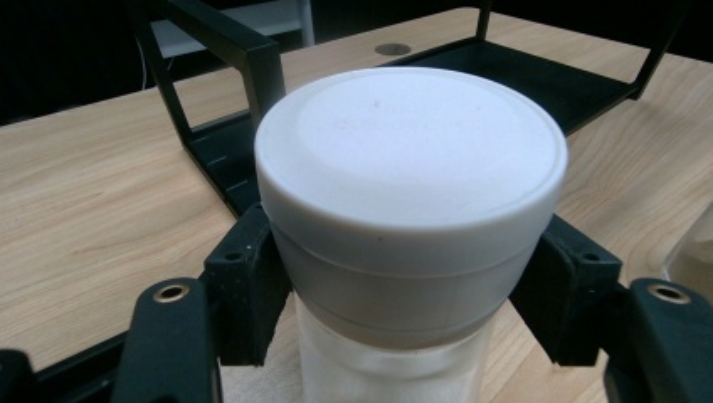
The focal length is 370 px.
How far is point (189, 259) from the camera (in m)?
0.222
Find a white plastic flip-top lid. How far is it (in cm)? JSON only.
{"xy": [412, 155], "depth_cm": 5.3}
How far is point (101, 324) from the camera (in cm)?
19.0
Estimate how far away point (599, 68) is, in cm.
43.1
